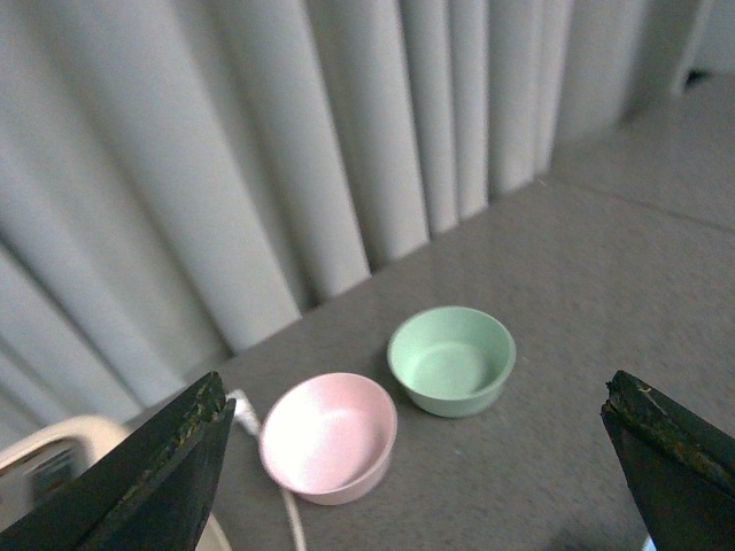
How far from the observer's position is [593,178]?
747 mm

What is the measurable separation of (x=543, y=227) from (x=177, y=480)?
25.98 inches

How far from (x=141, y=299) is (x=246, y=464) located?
20.0 cm

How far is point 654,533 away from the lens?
8.5 centimetres

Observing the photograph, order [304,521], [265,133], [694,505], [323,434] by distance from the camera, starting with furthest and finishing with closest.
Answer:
[265,133]
[323,434]
[304,521]
[694,505]

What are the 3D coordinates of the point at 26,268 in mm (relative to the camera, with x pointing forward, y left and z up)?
(376, 282, 12)

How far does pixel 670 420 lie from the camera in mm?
80

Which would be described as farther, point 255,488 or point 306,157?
point 306,157

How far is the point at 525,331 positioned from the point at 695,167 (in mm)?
474

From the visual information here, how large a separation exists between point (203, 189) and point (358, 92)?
19.3 cm

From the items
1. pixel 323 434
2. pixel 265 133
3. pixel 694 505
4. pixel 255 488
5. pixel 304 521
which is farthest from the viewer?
pixel 265 133

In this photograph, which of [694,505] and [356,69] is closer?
[694,505]

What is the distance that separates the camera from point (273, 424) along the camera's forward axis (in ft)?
1.375

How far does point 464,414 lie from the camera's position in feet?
1.385

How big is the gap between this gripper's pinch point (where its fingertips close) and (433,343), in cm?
41.3

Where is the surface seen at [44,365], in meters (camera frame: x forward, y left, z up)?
(0.409, 0.291, -0.075)

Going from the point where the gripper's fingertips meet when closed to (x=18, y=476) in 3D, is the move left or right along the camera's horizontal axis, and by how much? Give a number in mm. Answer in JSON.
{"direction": "left", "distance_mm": 224}

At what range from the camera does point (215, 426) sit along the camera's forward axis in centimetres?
9.0

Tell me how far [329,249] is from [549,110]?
1.370ft

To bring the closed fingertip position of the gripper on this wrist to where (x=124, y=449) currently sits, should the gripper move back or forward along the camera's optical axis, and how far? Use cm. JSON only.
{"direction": "back", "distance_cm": 2.8}

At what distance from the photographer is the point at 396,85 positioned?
0.486 meters

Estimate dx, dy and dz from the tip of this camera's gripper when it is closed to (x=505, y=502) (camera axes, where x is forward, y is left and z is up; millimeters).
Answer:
(264, -103, -156)

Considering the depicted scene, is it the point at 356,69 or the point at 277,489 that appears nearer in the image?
the point at 277,489

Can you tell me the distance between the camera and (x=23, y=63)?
34.0cm

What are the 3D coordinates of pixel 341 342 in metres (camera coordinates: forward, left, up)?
(0.550, 0.030, -0.072)

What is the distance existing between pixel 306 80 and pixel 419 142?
0.646 feet

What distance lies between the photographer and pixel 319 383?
0.447 m
